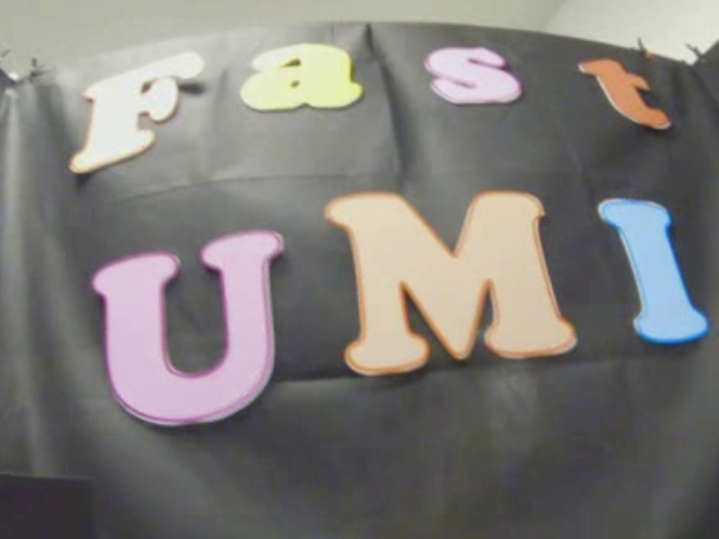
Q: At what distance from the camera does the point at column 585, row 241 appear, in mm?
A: 828 mm.
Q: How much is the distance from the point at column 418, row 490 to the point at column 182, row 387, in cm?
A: About 36.4 cm.
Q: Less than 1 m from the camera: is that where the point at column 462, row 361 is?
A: Yes
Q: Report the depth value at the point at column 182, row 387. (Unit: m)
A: Roughly 0.705 m from the viewpoint.
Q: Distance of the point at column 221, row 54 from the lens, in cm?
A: That's 107.1 cm.
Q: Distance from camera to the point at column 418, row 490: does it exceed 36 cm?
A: Yes
